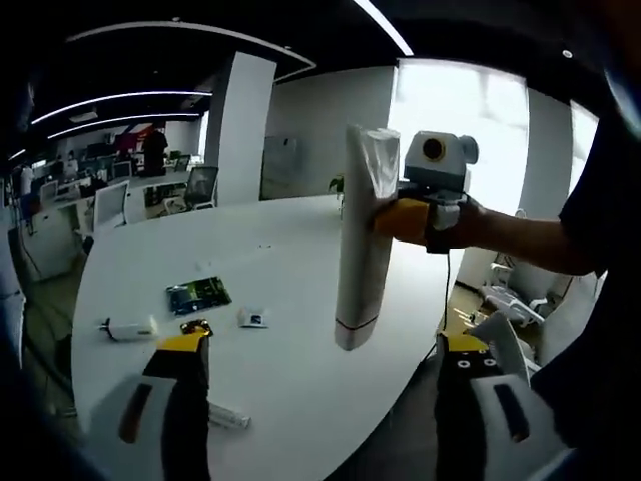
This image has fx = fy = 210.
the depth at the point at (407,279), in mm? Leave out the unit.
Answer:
651
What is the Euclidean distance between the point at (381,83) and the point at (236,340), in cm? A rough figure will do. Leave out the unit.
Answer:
307
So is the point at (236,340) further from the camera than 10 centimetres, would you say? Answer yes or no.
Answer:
yes
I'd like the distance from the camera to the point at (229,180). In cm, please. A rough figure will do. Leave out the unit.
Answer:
271
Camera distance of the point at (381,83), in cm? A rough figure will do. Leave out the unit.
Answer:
218
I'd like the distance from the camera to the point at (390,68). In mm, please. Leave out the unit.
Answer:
2031
